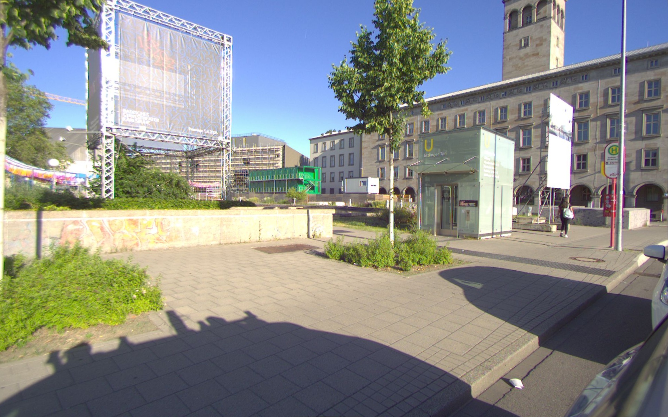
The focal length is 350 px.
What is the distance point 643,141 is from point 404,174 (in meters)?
36.1

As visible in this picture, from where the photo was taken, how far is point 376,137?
75.4 m

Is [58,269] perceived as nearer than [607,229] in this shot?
Yes

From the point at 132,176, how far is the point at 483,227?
14777 mm

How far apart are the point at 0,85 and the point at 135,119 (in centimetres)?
1108

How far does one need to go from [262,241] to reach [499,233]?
32.9 ft

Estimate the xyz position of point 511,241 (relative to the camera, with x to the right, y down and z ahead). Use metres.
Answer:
(6.58, 1.28, 12.47)

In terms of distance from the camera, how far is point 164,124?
14648mm

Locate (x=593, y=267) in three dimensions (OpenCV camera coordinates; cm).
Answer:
(577, 134, 757)

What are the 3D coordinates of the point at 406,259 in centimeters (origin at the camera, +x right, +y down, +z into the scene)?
(160, 109, 718)

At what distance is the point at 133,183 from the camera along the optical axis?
14.4 m

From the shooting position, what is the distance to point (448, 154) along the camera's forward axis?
14203 millimetres

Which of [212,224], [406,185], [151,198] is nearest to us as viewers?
[212,224]

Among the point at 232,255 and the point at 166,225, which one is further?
the point at 166,225

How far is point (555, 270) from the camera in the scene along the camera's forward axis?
23.9 ft

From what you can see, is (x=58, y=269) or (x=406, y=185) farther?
(x=406, y=185)

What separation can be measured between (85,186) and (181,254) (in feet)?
35.4

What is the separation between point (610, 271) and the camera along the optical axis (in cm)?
738

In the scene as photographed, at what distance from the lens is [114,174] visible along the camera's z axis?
595 inches

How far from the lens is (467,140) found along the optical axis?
13.6m

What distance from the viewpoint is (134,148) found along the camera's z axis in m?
16.0

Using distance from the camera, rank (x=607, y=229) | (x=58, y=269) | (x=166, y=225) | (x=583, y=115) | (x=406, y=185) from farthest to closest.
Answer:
(x=406, y=185), (x=583, y=115), (x=607, y=229), (x=166, y=225), (x=58, y=269)

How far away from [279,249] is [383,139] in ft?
223
